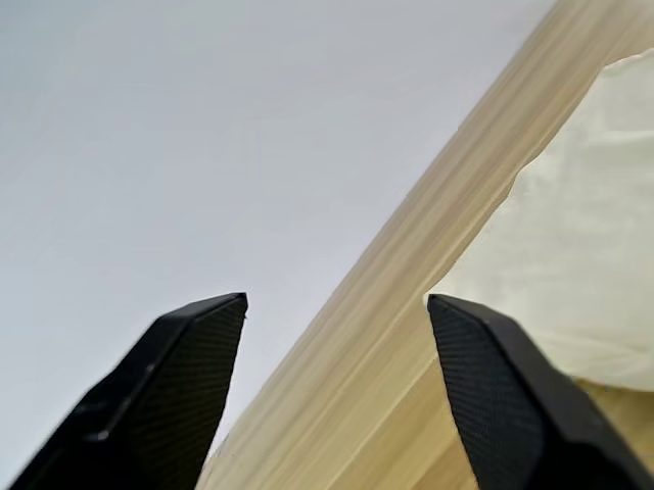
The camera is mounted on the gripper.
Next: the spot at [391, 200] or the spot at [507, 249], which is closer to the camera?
The spot at [507, 249]
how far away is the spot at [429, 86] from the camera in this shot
About 21.8 inches
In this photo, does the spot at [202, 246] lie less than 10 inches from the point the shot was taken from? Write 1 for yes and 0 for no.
0
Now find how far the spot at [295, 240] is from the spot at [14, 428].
About 26.5 inches
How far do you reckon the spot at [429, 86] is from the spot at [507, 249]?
About 16.5 inches
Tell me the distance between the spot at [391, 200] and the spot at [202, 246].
About 14.4 inches
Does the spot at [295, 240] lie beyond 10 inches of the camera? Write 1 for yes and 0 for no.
1
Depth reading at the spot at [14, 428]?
About 23.5 inches
